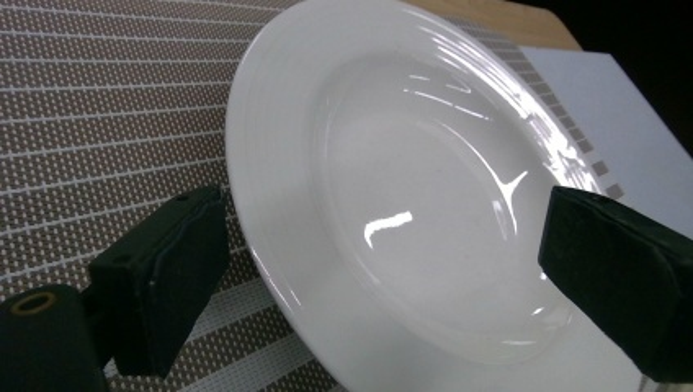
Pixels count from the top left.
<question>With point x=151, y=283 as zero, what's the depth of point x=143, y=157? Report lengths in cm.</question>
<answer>6.9 cm</answer>
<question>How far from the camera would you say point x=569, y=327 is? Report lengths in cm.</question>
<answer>15.3 cm</answer>
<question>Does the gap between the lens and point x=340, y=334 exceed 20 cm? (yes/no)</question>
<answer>no</answer>
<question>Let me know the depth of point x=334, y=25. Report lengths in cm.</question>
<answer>16.0 cm</answer>
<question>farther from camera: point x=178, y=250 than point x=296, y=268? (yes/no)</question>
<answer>no</answer>
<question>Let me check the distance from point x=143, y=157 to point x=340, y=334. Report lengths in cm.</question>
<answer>9.4 cm</answer>
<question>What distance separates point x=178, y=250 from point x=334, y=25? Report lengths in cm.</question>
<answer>13.0 cm</answer>
